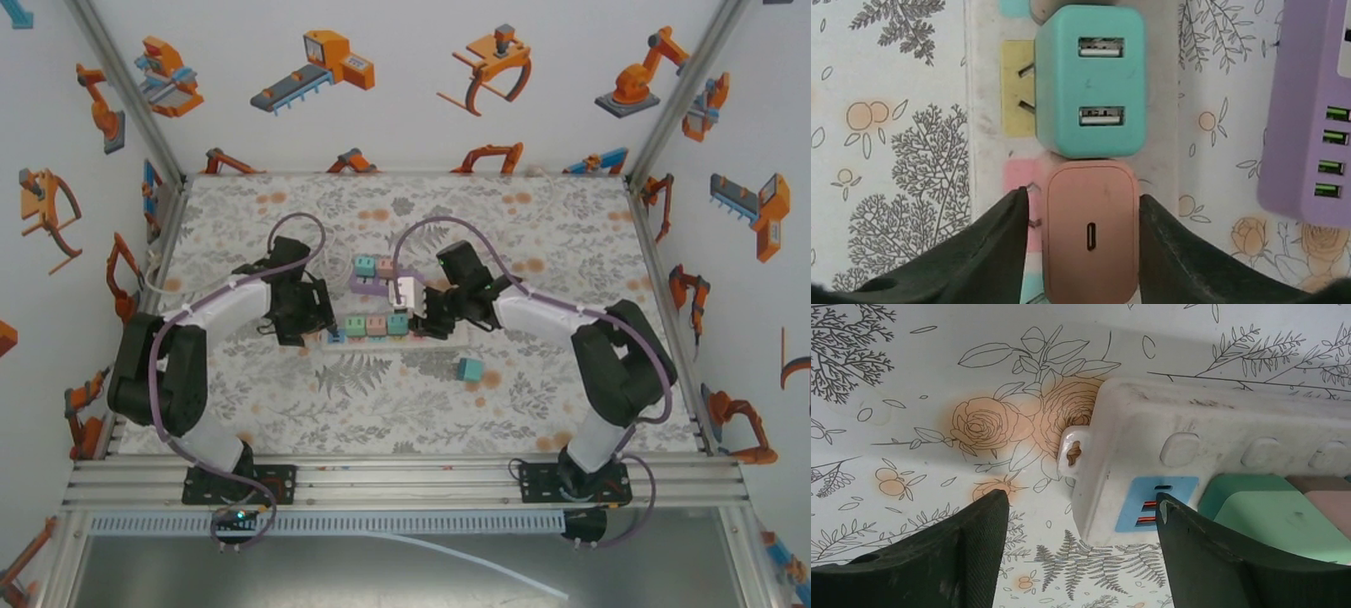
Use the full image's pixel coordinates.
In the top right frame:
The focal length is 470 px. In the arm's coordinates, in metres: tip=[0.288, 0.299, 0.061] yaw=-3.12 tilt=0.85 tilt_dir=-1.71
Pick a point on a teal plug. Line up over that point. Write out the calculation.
Teal plug: at (1088, 82)
Where the gripper would land: (1079, 203)
Gap right in the image ≈ -0.003 m
Gap up in the image ≈ 0.036 m
Image right, in the arm's axes = (cos(yaw), sin(yaw)) = (cos(-3.12), sin(-3.12)) = (-1.000, -0.022)
Image up, in the arm's axes = (-sin(yaw), cos(yaw)) = (0.022, -1.000)
Move = gap right × image right + gap up × image up = -0.003 × (-1.000, -0.022) + 0.036 × (0.022, -1.000) = (0.004, -0.036) m
Target = tip + move = (0.288, 0.299) + (0.004, -0.036) = (0.292, 0.263) m
Length of the move = √(0.004² + (-0.036)²) = 0.036 m
Lined up already (within 0.02 m)? 0.036 ≥ 0.02, so no
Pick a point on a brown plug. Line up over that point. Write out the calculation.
Brown plug: at (1092, 240)
Where the gripper would land: (1079, 203)
Gap right in the image ≈ -0.001 m
Gap up in the image ≈ -0.006 m
Image right, in the arm's axes = (cos(yaw), sin(yaw)) = (cos(-3.12), sin(-3.12)) = (-1.000, -0.022)
Image up, in the arm's axes = (-sin(yaw), cos(yaw)) = (0.022, -1.000)
Move = gap right × image right + gap up × image up = -0.001 × (-1.000, -0.022) + (-0.006) × (0.022, -1.000) = (0.001, 0.006) m
Target = tip + move = (0.288, 0.299) + (0.001, 0.006) = (0.289, 0.305) m
Length of the move = √(0.001² + 0.006²) = 0.006 m
Lined up already (within 0.02 m)? 0.006 < 0.02, so yes
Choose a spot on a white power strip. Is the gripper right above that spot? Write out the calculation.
White power strip: at (982, 18)
Where the gripper would land: (1079, 203)
Gap right in the image ≈ -0.032 m
Gap up in the image ≈ 0.063 m
Image right, in the arm's axes = (cos(yaw), sin(yaw)) = (cos(-3.12), sin(-3.12)) = (-1.000, -0.022)
Image up, in the arm's axes = (-sin(yaw), cos(yaw)) = (0.022, -1.000)
Move = gap right × image right + gap up × image up = -0.032 × (-1.000, -0.022) + 0.063 × (0.022, -1.000) = (0.033, -0.062) m
Target = tip + move = (0.288, 0.299) + (0.033, -0.062) = (0.321, 0.237) m
Length of the move = √(0.033² + (-0.062)²) = 0.070 m
Lined up (within 0.02 m)? 0.070 ≥ 0.02, so no
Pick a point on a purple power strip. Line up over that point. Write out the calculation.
Purple power strip: at (1342, 134)
Where the gripper would land: (1079, 203)
Gap right in the image ≈ 0.112 m
Gap up in the image ≈ 0.024 m
Image right, in the arm's axes = (cos(yaw), sin(yaw)) = (cos(-3.12), sin(-3.12)) = (-1.000, -0.022)
Image up, in the arm's axes = (-sin(yaw), cos(yaw)) = (0.022, -1.000)
Move = gap right × image right + gap up × image up = 0.112 × (-1.000, -0.022) + 0.024 × (0.022, -1.000) = (-0.111, -0.026) m
Target = tip + move = (0.288, 0.299) + (-0.111, -0.026) = (0.177, 0.273) m
Length of the move = √((-0.111)² + (-0.026)²) = 0.114 m
Lined up already (within 0.02 m)? 0.114 ≥ 0.02, so no
